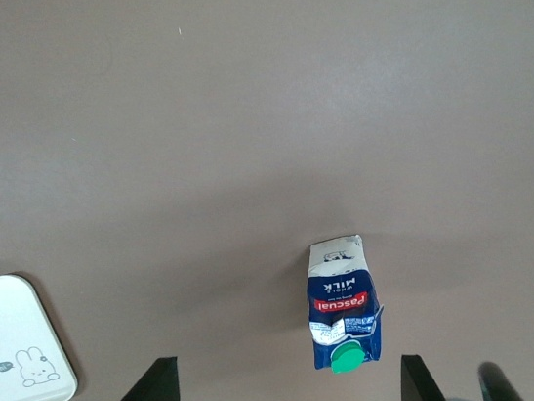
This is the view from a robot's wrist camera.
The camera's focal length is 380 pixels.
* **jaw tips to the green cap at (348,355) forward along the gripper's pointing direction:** 19 cm.
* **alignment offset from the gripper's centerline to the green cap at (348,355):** 4 cm right, 9 cm down.
